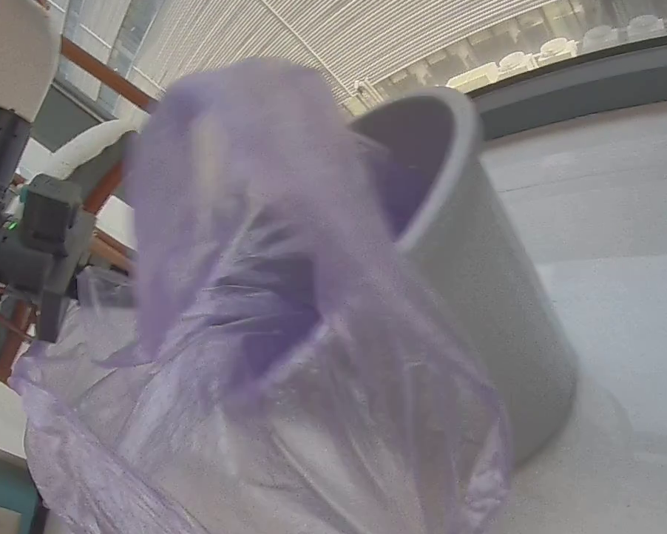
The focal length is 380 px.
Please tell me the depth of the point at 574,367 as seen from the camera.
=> 26.8 cm.
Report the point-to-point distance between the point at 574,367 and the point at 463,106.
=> 22.5 cm.
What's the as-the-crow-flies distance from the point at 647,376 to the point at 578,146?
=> 33.5 cm.
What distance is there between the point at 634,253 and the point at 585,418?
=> 16.9 cm.
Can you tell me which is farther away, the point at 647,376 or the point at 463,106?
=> The point at 647,376.
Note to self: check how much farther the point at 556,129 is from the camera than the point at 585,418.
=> 25.4 cm.
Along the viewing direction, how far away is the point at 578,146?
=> 43.7 cm.
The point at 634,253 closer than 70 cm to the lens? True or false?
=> True.
